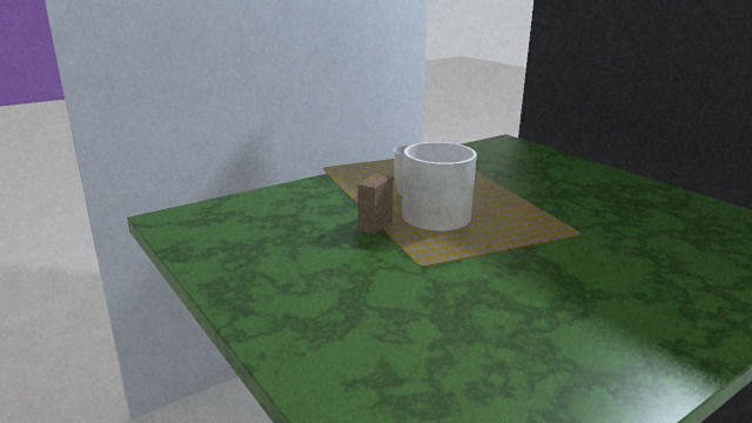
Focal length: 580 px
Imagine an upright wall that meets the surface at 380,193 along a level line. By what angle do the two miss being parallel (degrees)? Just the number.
1

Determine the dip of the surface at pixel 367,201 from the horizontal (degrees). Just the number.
90

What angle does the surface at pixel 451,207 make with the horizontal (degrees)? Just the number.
90

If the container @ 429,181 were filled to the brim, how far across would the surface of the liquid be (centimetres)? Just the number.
10.6

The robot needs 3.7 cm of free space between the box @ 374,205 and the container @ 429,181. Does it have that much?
No.

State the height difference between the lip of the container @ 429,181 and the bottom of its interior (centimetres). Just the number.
10.9

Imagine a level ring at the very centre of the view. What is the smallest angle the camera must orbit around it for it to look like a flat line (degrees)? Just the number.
23

